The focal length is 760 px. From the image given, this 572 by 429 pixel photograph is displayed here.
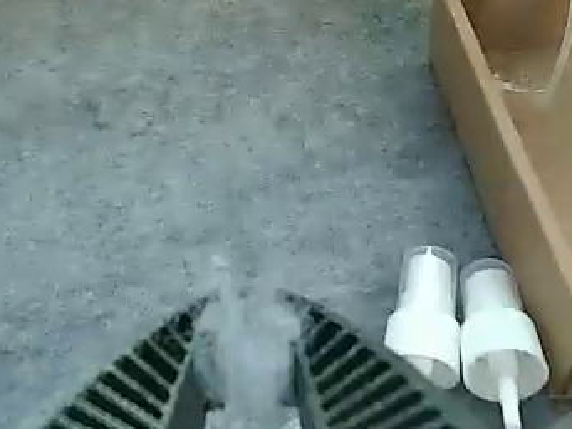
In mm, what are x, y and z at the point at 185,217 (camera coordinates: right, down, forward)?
(-36, 1, 272)

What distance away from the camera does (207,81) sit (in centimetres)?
31.0

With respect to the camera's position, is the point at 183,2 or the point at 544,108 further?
the point at 183,2

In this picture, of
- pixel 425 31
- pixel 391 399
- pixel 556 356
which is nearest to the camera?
pixel 391 399

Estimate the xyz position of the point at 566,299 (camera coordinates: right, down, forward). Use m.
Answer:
(0.078, 0.023, 0.215)

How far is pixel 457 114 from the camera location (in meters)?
0.28

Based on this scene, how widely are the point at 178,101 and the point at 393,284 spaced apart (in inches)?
4.57

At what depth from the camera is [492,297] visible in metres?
0.23

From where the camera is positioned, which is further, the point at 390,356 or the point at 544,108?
the point at 544,108

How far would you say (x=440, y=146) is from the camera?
28.7cm

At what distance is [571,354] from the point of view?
0.22m

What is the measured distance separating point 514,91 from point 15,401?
0.21 m

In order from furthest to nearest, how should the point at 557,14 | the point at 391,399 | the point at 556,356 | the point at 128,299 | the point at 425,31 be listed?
the point at 425,31 → the point at 557,14 → the point at 128,299 → the point at 556,356 → the point at 391,399

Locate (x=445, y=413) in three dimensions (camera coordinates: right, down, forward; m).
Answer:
(0.020, 0.025, 0.098)

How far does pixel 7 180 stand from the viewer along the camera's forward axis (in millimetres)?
284

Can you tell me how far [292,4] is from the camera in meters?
0.34

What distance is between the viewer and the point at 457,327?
0.23 m

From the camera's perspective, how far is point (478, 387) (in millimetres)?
218

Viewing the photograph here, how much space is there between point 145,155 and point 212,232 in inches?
1.78

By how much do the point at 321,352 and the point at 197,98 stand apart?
20.5 cm

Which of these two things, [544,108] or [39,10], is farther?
[39,10]

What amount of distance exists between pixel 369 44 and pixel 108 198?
128mm

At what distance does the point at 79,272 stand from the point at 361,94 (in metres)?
0.13
